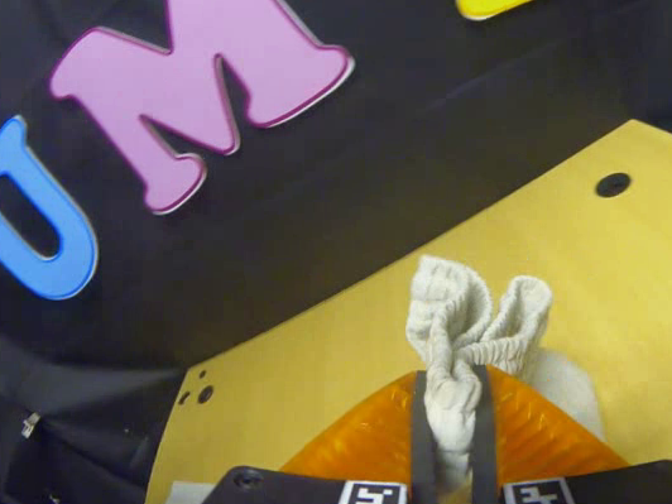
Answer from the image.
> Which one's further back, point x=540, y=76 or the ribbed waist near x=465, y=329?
point x=540, y=76
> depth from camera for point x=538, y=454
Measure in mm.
77
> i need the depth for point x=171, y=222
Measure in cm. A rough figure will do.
55
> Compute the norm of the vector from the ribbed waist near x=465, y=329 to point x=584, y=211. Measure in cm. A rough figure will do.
41
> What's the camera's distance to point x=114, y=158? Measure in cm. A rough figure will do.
48
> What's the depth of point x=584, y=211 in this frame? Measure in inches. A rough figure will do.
18
